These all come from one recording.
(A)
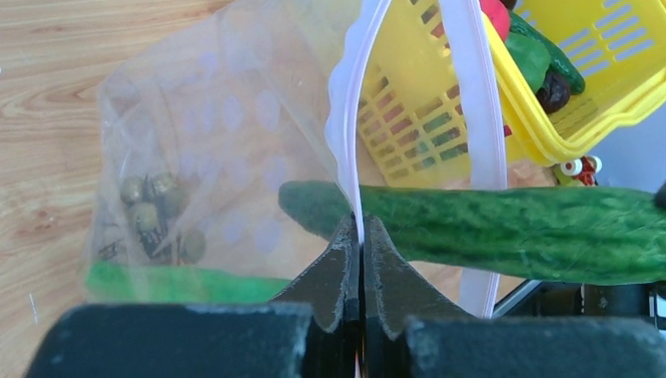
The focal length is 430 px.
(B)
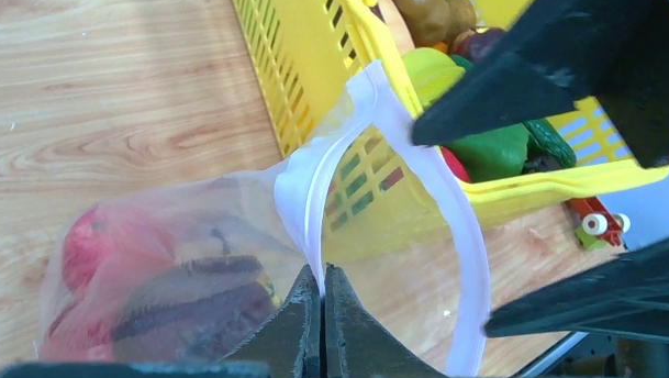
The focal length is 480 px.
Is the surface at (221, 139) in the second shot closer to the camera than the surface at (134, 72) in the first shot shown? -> No
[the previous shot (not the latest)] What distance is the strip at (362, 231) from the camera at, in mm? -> 128 millimeters
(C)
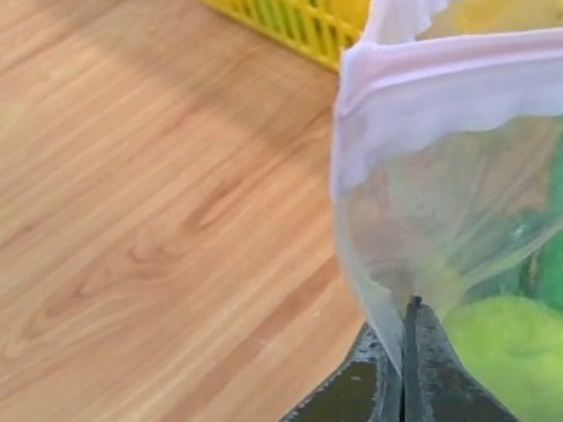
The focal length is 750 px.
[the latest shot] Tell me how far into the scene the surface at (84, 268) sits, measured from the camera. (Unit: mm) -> 511 millimeters
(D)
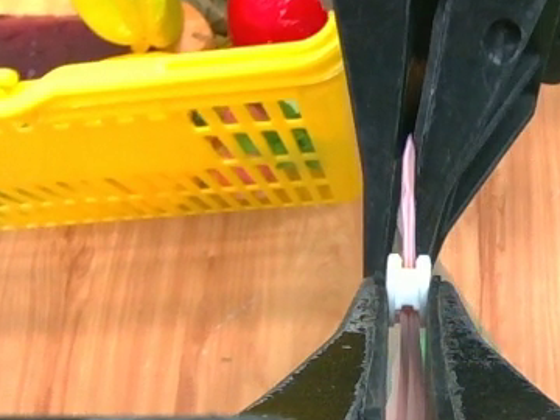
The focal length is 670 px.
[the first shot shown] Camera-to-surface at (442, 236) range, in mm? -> 146 millimeters
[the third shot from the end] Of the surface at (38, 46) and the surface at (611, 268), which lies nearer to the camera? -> The surface at (611, 268)
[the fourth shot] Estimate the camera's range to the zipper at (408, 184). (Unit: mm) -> 152 millimeters
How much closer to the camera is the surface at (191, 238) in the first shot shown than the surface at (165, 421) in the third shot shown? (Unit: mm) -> 84 millimeters
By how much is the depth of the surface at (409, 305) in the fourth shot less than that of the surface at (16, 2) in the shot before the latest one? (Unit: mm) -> 553 millimeters
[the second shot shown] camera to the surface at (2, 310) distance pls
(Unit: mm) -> 348 millimeters
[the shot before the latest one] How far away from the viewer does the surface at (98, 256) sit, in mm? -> 515 millimeters
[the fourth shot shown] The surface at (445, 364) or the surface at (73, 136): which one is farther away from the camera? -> The surface at (73, 136)
